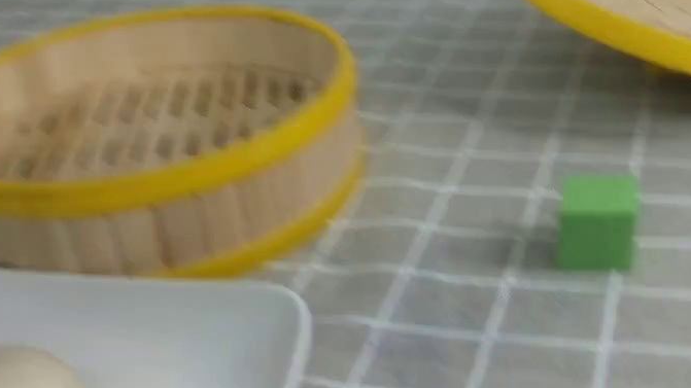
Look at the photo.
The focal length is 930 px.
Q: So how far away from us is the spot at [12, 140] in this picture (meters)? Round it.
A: Roughly 0.54 meters from the viewpoint.
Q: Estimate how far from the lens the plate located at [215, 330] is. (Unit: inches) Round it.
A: About 16 inches from the camera.
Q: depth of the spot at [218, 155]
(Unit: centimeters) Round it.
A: 43 centimeters.
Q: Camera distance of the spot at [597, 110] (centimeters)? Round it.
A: Roughly 57 centimeters.
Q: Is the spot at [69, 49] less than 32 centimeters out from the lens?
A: No
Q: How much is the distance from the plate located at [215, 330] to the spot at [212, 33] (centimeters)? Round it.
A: They're about 27 centimeters apart.
